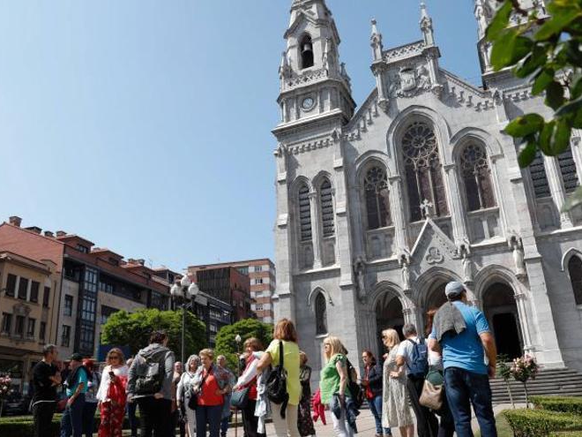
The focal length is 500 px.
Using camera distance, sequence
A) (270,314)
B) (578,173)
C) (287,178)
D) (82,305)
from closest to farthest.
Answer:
(578,173) < (287,178) < (82,305) < (270,314)

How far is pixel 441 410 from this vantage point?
21.8 feet

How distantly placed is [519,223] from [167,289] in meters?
40.4

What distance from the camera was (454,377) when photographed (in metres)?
5.64

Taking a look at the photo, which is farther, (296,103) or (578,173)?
(296,103)

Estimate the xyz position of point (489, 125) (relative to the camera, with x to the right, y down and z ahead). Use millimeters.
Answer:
(10402, -4845, 26508)

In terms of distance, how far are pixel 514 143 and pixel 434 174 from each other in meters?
4.25

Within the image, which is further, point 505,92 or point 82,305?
point 82,305

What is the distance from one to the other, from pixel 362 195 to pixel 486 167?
21.9 feet

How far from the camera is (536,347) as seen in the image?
73.2 ft

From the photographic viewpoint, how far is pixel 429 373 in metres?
6.78

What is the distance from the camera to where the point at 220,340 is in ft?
154

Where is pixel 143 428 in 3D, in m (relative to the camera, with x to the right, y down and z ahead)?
(-2.30, 3.26, 7.80)

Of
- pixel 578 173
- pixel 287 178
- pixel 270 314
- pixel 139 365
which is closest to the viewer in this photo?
pixel 139 365

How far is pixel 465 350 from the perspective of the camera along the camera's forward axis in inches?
221

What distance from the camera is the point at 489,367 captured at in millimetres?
5747

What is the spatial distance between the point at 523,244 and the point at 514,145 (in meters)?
5.24

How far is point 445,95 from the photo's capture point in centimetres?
2795

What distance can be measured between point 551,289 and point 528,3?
47.6 ft

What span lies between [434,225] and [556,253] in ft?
18.6

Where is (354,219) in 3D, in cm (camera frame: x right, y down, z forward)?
(352, 5, 2821)

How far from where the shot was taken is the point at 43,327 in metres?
38.2

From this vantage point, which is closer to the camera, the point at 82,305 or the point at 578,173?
the point at 578,173
